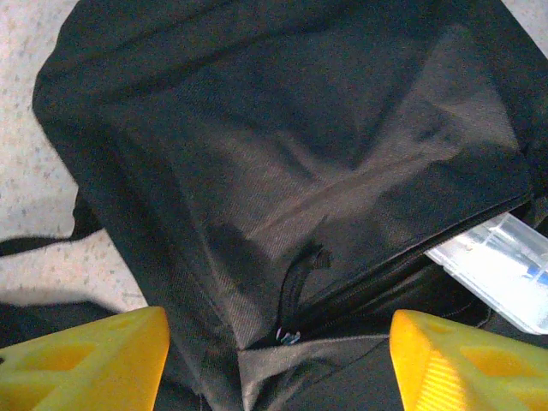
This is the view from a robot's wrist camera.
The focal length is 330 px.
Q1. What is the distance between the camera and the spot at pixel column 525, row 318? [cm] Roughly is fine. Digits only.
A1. 16

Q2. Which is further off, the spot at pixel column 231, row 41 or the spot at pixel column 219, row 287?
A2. spot at pixel column 231, row 41

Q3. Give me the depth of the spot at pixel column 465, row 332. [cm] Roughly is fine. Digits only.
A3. 7

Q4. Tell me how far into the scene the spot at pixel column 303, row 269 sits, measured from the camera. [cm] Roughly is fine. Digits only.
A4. 17

